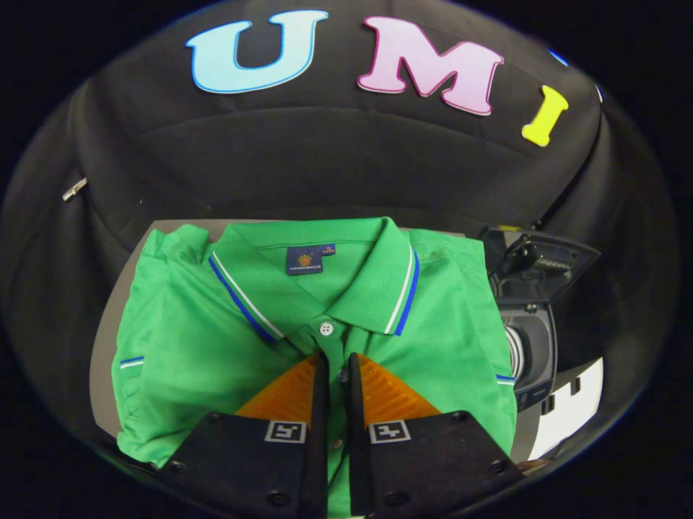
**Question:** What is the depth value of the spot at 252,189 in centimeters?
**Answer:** 63.4 cm

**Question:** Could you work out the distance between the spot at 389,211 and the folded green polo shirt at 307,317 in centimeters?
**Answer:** 66.4 cm

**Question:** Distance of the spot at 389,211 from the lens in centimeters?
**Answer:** 76.1 cm

